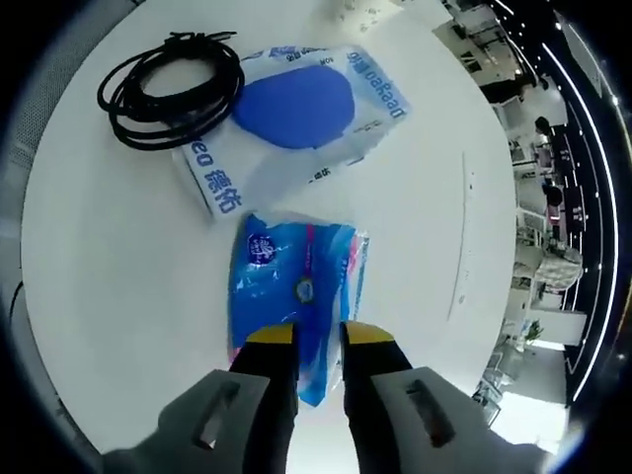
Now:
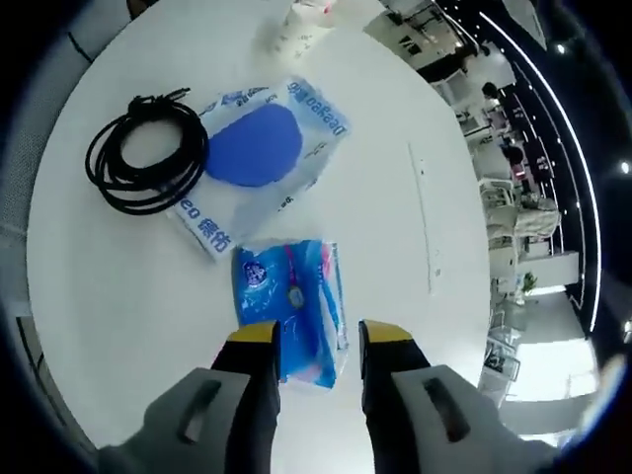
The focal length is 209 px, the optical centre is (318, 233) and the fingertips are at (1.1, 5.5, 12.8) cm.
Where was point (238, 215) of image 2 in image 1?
[259, 175]
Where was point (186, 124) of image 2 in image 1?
[222, 62]
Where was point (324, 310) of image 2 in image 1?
[335, 314]
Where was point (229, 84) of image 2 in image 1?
[282, 39]
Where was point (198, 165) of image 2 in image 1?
[226, 105]
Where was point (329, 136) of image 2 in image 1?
[385, 116]
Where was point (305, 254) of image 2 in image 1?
[331, 241]
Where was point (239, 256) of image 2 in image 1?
[247, 224]
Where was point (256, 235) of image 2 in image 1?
[275, 204]
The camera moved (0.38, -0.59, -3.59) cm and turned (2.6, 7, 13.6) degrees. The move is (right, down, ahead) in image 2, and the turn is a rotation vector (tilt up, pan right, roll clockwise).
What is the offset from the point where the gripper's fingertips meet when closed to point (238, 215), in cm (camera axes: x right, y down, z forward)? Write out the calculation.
Match in image 1: (259, 175)
Lens distortion: small
Without the rotation = (259, 175) rotated by (-2.6, -7, -13.6) degrees = (220, 202)
Parallax in x = 220 - 238 = -18 px
Pixels from centre = 220 - 318 = -98 px
Depth = (focal length · move right - pixels from centre · move ahead) / parallax = (209 · 0.38 - (-98) · (-3.59)) / (-18) = (79.42 - 351.82) / (-18) = -272.4 / (-18) = 15.1 cm
Right of the camera ≈ -6.2 cm
Down from the camera ≈ -1.3 cm
Offset = (right, down, depth) - fingertips = (-6.2, -1.3, 15.1) - (1.1, 5.5, 12.8) = (-7.3, -6.8, 2.3) cm
If I closed now, would that point be between the fingertips? no
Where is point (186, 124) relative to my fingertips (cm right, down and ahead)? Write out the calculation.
Match in image 1: (222, 62)
Lens distortion: too large to triangulate
Depth by eye ≈ 13.2 cm
Right of the camera ≈ -11.2 cm
Down from the camera ≈ -9.2 cm
Offset = (right, down, depth) - fingertips = (-11.2, -9.2, 13.2) - (1.1, 5.5, 12.8) = (-12.3, -14.7, 0.4) cm
If I closed now, would that point be between the fingertips? no
